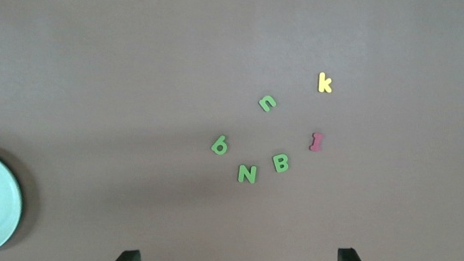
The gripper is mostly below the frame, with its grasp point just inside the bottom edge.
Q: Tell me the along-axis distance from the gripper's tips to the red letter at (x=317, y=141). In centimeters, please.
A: 42.9
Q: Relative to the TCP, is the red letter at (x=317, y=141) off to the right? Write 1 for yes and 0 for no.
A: 1
